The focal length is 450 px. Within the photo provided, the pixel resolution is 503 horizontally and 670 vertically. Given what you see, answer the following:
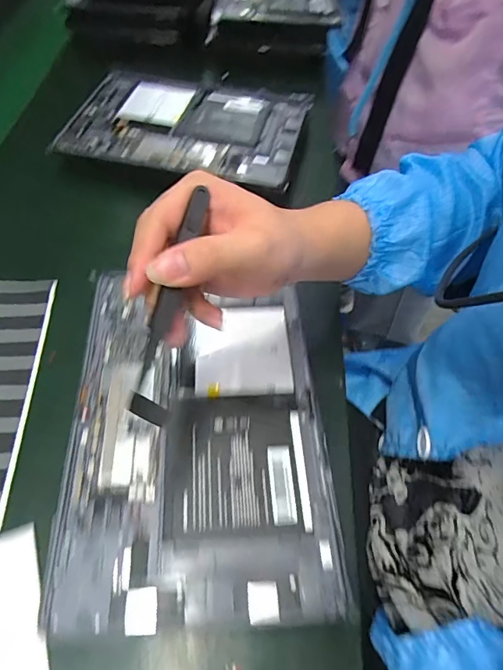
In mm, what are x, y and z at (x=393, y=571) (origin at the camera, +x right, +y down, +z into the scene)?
(112, 187, 356)

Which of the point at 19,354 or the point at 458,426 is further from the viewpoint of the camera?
the point at 19,354

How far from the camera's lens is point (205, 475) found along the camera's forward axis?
292 mm

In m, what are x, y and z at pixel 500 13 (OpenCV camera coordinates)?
(0.271, -0.350, 0.484)

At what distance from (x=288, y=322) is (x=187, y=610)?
206 mm

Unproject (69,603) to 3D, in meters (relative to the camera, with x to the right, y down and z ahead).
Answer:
(-0.100, 0.148, 0.248)

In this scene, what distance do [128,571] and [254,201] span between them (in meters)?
0.22

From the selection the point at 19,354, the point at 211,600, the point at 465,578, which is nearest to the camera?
the point at 211,600

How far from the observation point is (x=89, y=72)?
671mm

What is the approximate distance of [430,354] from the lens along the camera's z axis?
0.32 metres

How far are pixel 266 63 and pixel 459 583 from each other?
0.67 meters

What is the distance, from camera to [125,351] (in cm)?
34.3

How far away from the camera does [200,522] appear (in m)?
0.28

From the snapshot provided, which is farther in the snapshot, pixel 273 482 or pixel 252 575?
pixel 273 482

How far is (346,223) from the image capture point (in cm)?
29.7

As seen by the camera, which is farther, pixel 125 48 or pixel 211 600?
pixel 125 48

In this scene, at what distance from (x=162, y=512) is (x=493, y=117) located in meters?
0.60

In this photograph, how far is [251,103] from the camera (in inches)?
21.48

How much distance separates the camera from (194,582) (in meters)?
0.26

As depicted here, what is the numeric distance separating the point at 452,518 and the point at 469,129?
50.7 centimetres

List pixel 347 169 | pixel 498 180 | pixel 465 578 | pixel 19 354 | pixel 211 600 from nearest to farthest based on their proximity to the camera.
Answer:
pixel 211 600 < pixel 465 578 < pixel 498 180 < pixel 19 354 < pixel 347 169

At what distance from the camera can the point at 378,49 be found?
1.924 feet

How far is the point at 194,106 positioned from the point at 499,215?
0.38 m
